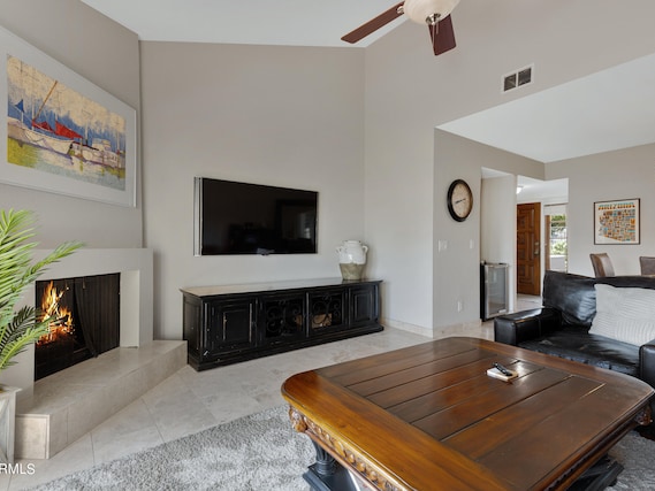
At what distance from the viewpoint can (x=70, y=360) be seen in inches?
95.9

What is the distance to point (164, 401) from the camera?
237cm

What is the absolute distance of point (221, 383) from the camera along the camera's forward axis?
107 inches

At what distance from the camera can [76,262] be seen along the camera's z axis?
7.51ft

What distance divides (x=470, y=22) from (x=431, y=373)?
3548mm

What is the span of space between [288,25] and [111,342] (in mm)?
3542

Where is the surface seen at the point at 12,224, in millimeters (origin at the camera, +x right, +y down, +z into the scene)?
(-1506, -99, 1627)

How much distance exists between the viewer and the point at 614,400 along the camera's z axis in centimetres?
139

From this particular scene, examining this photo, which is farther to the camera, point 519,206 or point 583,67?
point 519,206

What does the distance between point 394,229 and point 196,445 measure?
130 inches

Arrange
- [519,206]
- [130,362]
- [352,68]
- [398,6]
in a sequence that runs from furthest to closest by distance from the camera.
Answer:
1. [519,206]
2. [352,68]
3. [130,362]
4. [398,6]

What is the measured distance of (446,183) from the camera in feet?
13.5

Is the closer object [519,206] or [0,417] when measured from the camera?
[0,417]

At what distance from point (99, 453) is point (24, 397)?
0.55 metres

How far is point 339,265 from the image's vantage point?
4.59 m

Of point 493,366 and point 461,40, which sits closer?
point 493,366

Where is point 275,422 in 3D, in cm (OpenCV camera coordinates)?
(-32, 109, 212)

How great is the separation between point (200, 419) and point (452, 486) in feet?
5.65

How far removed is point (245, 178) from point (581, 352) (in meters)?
3.30

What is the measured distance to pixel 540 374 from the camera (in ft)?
5.53

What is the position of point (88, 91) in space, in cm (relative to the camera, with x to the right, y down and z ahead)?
(-185, -119, 264)

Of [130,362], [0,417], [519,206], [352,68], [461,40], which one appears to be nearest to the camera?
[0,417]

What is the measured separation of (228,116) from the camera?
12.2 ft
